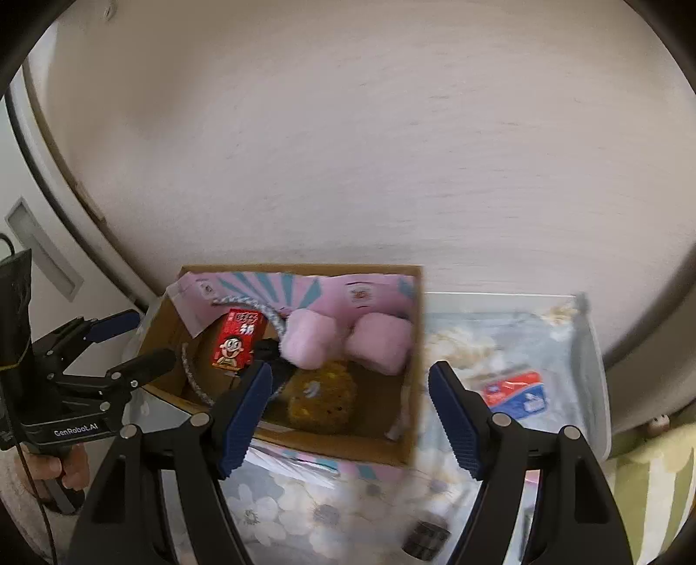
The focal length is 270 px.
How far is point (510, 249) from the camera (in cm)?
21.8
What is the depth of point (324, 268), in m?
0.26
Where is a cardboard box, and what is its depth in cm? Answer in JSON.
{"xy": [378, 405], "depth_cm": 25.5}
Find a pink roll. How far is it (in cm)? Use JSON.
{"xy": [380, 340], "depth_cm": 25.4}
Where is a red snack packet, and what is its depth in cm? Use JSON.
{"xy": [245, 326], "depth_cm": 31.4}
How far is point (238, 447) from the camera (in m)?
0.07
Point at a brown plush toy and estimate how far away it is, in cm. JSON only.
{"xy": [322, 395], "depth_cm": 22.6}
